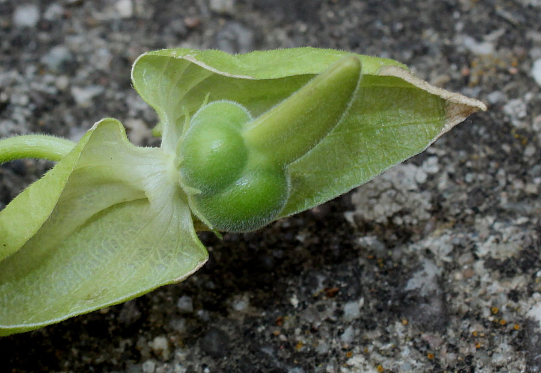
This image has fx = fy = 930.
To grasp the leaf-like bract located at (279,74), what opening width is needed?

0.012 meters

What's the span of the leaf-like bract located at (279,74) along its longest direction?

0.026 meters

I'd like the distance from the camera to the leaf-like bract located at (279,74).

0.066 meters

